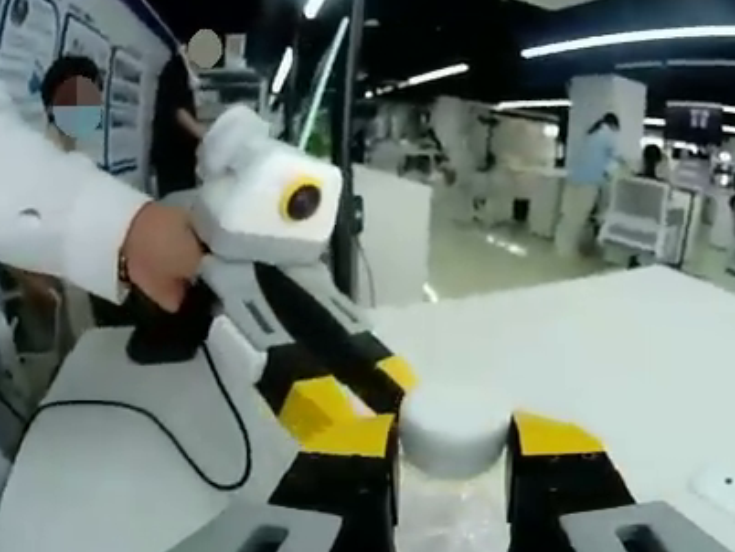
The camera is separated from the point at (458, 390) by 11.3 cm.
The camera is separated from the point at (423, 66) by 495.4 cm.
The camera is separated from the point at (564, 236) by 328.1 cm.
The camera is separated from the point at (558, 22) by 342.7 cm.
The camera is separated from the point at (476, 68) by 483.4 cm.
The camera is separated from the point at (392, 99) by 490.8 cm.
